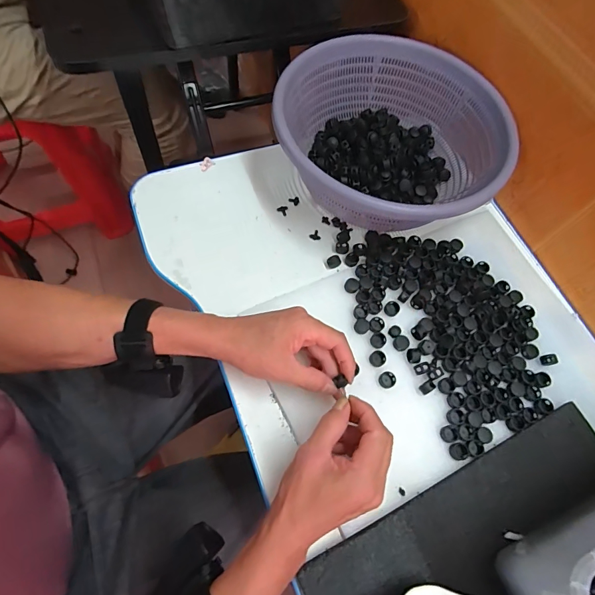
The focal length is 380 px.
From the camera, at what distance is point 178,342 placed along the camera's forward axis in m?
0.370

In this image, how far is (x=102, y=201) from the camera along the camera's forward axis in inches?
43.68

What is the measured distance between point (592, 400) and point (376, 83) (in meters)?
0.499

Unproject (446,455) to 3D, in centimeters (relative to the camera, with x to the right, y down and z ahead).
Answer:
(15.4, 16.3, 39.7)

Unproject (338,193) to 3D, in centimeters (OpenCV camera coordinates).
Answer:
(4.4, -11.2, 41.4)

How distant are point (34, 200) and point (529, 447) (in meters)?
1.538

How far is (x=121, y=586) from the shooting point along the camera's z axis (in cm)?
40.9

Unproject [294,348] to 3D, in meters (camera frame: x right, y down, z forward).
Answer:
(-0.003, 0.048, 0.367)

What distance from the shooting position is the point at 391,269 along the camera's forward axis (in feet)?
1.571

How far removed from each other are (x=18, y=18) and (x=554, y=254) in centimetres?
103.6

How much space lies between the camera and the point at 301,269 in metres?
0.485

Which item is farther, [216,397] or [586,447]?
[216,397]

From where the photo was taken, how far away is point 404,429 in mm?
407

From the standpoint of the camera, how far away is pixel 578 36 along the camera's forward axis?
41.3 cm

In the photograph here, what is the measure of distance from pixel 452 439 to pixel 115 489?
1.257 ft

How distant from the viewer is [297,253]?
1.627 feet

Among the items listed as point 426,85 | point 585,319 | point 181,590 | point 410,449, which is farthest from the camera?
point 426,85

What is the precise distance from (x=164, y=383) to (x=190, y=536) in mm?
143

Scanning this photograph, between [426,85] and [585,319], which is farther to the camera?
[426,85]

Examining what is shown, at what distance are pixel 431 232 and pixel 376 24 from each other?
0.328m

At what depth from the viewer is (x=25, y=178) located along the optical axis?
4.208 ft

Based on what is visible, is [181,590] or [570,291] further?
[570,291]

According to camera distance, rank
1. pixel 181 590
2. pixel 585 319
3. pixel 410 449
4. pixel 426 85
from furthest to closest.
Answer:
pixel 426 85 → pixel 585 319 → pixel 410 449 → pixel 181 590
